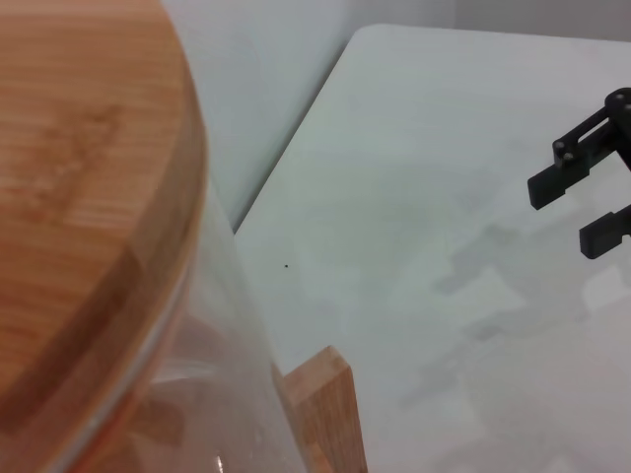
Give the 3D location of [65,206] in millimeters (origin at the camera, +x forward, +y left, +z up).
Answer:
(75, 30, 4)

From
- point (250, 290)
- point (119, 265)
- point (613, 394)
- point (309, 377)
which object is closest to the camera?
point (119, 265)

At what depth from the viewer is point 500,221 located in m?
0.46

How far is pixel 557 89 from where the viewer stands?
1.802ft

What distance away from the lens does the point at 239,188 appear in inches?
19.41

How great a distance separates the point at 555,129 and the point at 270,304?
0.29 meters

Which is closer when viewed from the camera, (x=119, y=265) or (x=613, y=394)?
(x=119, y=265)

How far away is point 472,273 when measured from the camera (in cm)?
43.0

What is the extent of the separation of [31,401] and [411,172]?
462mm

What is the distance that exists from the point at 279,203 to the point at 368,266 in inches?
4.00

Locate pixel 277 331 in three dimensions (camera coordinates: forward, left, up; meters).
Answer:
(0.420, 0.022, -0.064)

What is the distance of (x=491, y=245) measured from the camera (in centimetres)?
44.4

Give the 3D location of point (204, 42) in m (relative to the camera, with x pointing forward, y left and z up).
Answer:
(0.412, 0.071, 0.135)

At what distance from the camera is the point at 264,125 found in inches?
20.29

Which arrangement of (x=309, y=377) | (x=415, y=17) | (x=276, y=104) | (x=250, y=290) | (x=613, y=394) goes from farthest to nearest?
(x=415, y=17), (x=276, y=104), (x=250, y=290), (x=613, y=394), (x=309, y=377)

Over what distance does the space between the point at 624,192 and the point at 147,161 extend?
463 mm

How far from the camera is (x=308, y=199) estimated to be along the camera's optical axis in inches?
19.69

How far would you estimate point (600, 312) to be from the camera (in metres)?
0.40

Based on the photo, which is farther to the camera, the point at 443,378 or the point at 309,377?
the point at 443,378

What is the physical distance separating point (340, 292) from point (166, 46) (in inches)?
13.68

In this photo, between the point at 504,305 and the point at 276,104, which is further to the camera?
the point at 276,104

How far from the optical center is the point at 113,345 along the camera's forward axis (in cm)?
7.2

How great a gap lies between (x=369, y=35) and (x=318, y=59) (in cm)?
8.7
